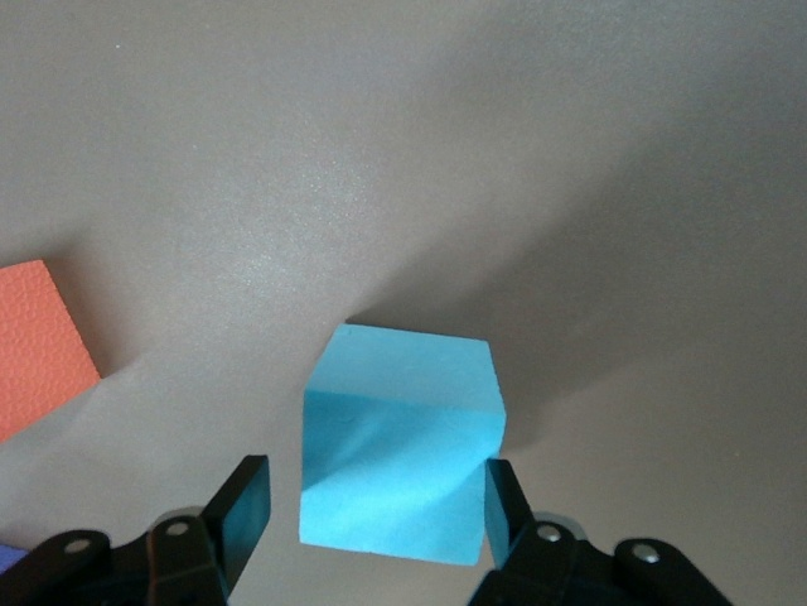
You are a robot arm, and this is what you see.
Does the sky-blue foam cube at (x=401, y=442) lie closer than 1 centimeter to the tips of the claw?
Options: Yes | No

No

